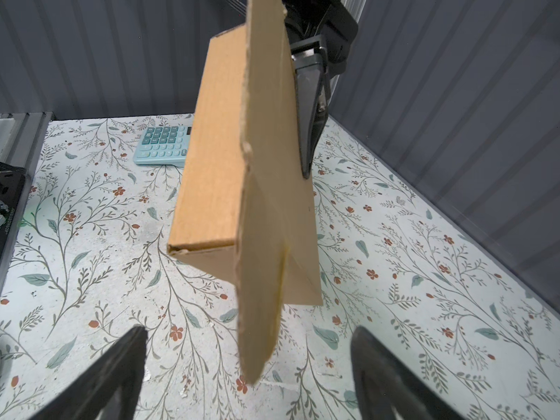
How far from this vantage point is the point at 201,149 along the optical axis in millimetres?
104

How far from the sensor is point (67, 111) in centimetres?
48.5

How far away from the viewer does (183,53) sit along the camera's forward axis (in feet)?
1.735

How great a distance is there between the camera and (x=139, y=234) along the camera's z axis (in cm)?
32.6

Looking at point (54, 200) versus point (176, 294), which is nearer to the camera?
point (176, 294)

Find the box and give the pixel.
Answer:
(253,291)

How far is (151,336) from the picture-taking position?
0.817 feet

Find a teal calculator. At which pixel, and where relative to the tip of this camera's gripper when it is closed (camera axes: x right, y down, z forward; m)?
[164,146], offset (-0.221, -0.168, 0.348)

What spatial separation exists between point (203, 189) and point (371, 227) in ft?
1.320

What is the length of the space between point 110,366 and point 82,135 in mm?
553

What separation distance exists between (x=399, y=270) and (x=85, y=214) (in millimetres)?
494

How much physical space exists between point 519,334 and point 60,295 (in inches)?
23.67

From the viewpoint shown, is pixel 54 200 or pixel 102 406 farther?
pixel 54 200

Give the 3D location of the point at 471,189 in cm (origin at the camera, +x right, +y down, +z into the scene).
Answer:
(36.6, -3.7, 50.8)

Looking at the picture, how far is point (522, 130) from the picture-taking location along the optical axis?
1.423 feet

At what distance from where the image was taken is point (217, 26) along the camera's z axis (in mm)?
528

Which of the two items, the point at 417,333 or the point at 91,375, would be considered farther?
the point at 417,333

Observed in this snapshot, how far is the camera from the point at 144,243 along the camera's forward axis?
1.046 feet

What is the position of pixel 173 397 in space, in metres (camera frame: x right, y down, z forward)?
(-0.106, 0.172, 0.223)
